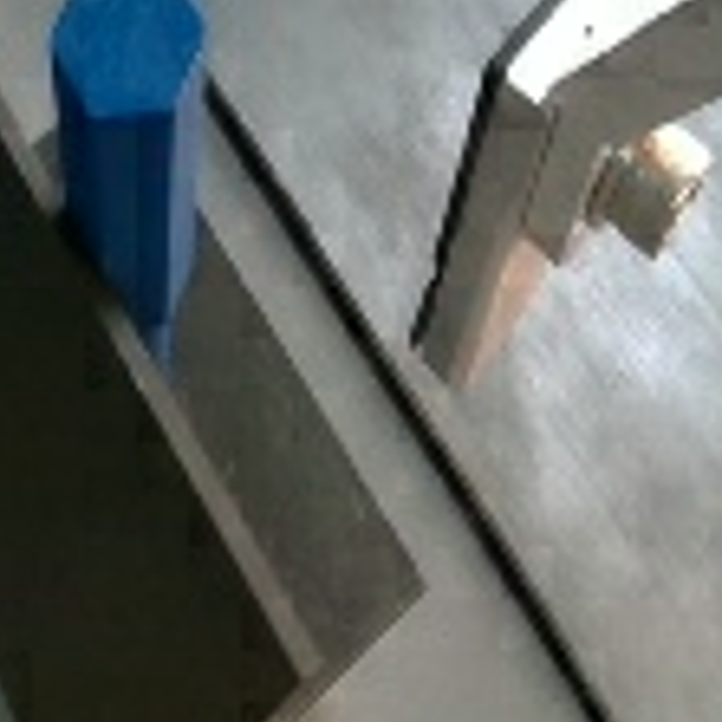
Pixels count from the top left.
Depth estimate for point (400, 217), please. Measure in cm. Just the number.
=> 41.0
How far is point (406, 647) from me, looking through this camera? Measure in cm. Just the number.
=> 29.3
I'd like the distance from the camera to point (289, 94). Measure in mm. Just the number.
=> 419
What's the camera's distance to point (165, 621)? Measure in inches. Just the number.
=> 6.1
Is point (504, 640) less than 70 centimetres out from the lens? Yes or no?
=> Yes
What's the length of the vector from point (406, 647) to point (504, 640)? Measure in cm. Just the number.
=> 6.5
